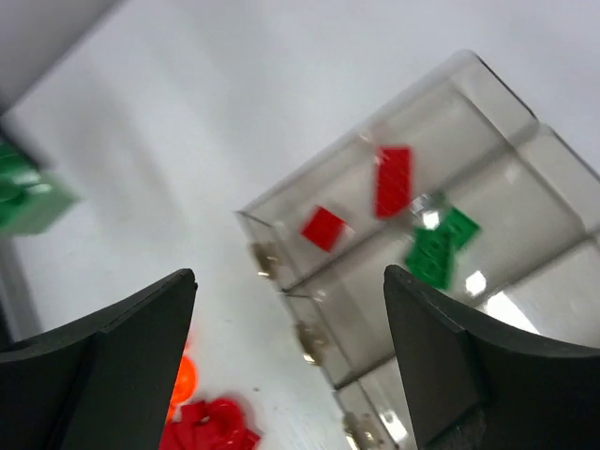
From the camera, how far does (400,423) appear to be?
0.992 ft

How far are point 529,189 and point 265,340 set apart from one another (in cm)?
26.9

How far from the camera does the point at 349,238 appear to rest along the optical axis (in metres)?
0.348

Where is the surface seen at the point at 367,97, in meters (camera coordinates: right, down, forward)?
(0.066, -0.131, 0.372)

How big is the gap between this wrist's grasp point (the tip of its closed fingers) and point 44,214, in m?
0.132

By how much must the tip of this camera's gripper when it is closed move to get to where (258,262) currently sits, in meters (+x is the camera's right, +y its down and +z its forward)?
(-0.033, 0.011, 0.173)

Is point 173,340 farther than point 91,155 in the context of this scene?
No

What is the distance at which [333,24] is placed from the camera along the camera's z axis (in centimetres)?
40.2

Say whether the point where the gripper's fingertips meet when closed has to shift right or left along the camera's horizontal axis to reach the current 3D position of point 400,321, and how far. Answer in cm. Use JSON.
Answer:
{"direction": "right", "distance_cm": 3.9}

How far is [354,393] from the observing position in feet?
1.046

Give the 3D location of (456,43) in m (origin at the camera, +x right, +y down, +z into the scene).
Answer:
(0.148, -0.177, 0.353)

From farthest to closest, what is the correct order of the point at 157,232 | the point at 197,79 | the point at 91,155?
the point at 91,155 → the point at 197,79 → the point at 157,232

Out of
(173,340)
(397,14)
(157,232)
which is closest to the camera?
(173,340)

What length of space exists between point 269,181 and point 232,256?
0.087 meters

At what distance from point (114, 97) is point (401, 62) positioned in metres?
0.368

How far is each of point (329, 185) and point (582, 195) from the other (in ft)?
0.693

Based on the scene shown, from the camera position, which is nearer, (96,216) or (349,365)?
(349,365)

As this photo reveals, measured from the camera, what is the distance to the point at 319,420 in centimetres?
32.3

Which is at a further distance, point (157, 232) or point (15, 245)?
point (15, 245)

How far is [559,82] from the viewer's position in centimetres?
31.7

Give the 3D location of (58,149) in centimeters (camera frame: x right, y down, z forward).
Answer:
(-33.3, -10.7, 50.2)

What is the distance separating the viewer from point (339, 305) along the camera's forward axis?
13.32 inches

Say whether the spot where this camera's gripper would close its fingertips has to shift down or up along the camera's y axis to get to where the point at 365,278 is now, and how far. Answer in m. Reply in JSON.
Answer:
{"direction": "down", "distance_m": 0.027}

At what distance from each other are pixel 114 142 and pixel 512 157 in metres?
0.451

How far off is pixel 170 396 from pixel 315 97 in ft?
1.107

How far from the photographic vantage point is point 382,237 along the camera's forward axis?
1.111 ft

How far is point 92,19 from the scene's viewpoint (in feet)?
1.949
